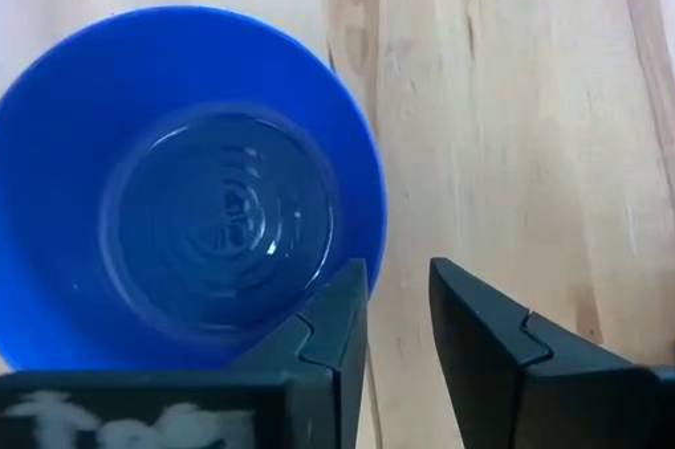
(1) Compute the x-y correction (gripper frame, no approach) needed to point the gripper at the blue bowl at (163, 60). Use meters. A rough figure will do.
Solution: Left by 0.08 m / up by 0.05 m.
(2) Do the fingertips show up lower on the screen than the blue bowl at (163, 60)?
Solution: Yes.
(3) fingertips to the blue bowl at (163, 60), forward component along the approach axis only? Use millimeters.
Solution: 50 mm.
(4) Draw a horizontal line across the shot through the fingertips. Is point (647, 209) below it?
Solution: No.
